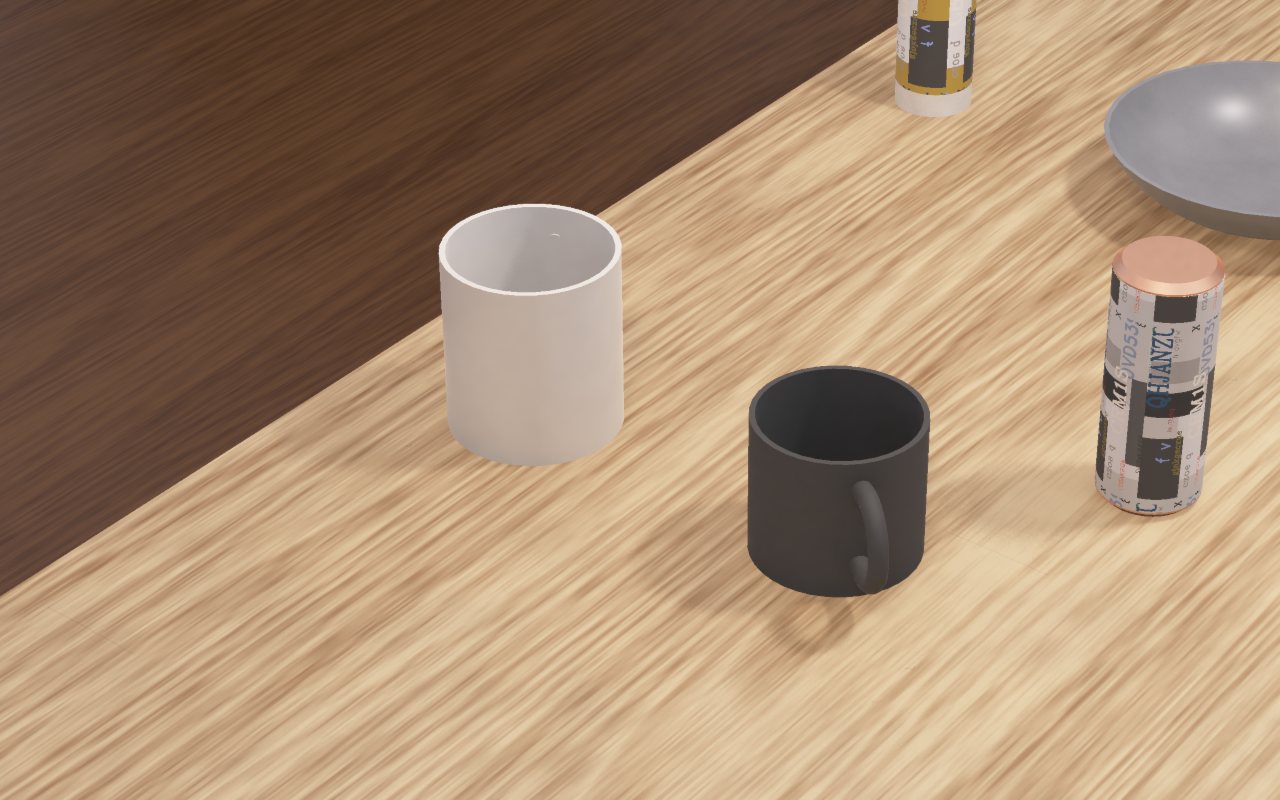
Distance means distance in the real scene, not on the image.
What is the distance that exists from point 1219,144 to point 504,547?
56.9cm

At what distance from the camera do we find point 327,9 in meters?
3.893

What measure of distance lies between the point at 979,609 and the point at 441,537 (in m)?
0.266

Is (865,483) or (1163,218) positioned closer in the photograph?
(865,483)

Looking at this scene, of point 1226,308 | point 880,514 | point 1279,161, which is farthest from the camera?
point 1279,161

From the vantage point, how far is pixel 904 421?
58.76 inches

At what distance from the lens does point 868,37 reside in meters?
3.809

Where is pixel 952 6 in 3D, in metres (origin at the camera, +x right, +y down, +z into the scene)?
(0.187, -0.235, 1.839)

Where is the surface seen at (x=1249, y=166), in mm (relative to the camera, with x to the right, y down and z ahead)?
(359, -137, 1814)

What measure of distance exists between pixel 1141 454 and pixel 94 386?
72.50 inches

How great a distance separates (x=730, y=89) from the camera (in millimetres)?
3696

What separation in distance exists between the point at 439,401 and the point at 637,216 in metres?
0.221

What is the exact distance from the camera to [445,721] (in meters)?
1.393

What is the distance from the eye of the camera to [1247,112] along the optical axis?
6.040 feet

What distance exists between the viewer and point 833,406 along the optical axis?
59.41 inches

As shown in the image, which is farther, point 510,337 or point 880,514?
point 510,337

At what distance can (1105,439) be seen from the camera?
151.3 centimetres
